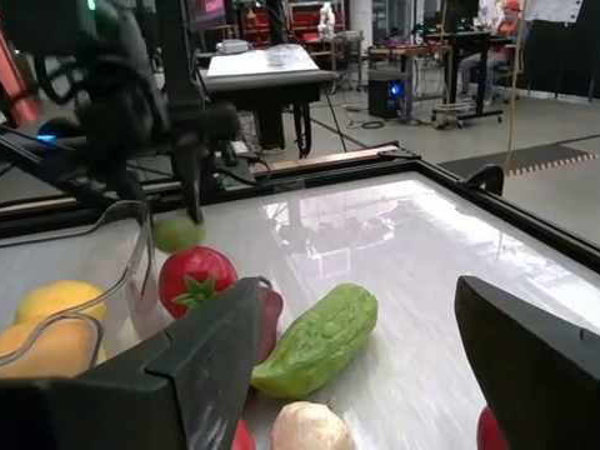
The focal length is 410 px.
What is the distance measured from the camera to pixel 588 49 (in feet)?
14.35

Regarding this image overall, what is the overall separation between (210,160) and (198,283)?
0.34 metres

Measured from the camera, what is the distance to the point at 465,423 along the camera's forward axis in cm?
24.4

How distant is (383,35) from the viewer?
4.77 m

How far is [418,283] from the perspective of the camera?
15.29 inches

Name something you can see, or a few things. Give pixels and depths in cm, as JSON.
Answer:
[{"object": "cucumber", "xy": [319, 336], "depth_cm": 26.3}]

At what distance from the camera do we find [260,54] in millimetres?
1191

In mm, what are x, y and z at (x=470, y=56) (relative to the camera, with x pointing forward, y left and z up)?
(4176, -1783, 1755)

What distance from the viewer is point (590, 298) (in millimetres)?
346

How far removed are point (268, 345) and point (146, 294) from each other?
0.10 meters

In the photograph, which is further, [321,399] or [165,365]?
[321,399]

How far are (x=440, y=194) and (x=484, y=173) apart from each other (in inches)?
2.62

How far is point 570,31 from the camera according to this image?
442.8cm

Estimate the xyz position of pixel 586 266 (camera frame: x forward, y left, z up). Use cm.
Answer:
(38.7, -28.4, -4.1)

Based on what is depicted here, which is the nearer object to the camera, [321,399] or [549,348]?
[549,348]

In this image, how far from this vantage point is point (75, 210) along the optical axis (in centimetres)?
55.9

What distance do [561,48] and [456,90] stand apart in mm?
1406

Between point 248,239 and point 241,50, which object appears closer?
point 248,239
